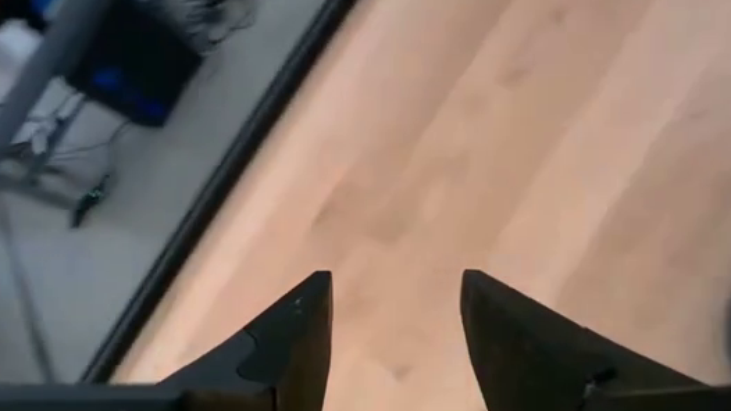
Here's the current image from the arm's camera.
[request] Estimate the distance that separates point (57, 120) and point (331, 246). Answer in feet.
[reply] 9.1 feet.
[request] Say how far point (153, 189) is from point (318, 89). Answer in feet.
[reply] 6.5 feet.
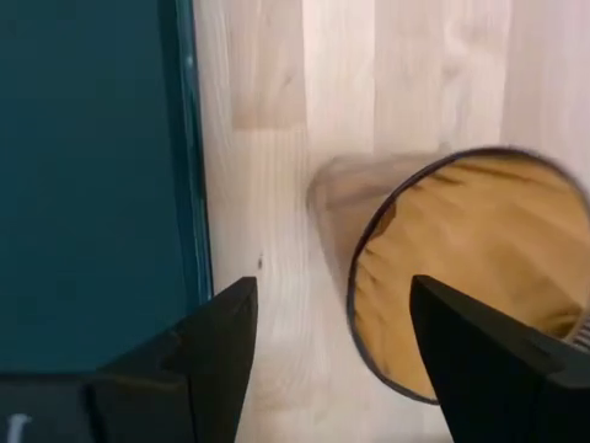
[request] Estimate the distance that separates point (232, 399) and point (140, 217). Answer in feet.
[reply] 0.7 feet.
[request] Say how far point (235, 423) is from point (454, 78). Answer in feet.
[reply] 0.8 feet.
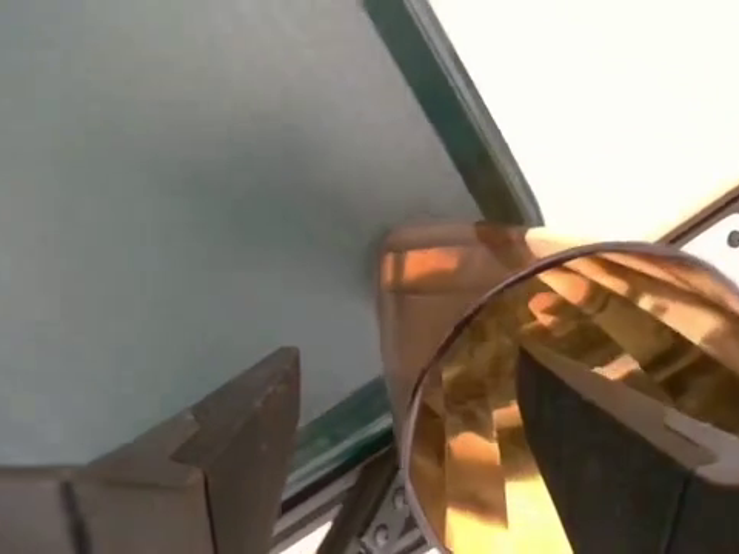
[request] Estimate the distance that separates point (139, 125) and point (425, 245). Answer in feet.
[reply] 0.5 feet.
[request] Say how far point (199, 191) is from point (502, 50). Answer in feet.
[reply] 0.5 feet.
